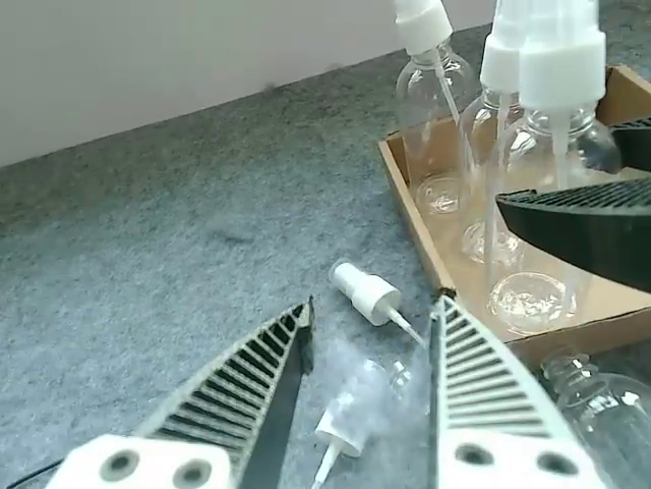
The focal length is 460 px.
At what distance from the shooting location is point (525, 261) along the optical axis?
7.27 inches

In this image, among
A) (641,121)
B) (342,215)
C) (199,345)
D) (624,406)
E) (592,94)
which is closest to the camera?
(592,94)

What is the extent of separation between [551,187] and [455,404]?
0.294 feet

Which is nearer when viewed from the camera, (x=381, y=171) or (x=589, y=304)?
(x=589, y=304)

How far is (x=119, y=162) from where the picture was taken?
0.424 metres

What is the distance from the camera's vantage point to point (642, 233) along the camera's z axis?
0.099 meters

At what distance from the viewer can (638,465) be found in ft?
0.602

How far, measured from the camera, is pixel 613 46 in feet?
1.169

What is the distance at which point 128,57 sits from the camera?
412 millimetres

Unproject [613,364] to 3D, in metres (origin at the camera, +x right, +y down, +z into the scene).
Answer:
(0.132, 0.054, 0.210)

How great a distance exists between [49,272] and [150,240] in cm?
8.2

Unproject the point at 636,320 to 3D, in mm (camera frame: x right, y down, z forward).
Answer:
(131, 32, 193)

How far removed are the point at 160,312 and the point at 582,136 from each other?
0.254 m

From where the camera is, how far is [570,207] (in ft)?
0.387

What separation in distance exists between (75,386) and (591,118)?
0.294 metres

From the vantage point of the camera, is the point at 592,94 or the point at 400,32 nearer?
the point at 592,94

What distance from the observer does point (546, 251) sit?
0.129 meters

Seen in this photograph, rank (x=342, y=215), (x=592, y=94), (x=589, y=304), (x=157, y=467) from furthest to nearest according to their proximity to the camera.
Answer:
(x=342, y=215), (x=589, y=304), (x=592, y=94), (x=157, y=467)

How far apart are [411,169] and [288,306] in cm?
11.0

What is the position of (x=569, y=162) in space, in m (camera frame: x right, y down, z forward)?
(0.075, -0.025, 0.141)

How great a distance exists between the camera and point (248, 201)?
1.134 feet

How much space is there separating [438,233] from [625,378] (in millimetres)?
119

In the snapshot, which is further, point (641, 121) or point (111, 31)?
point (111, 31)
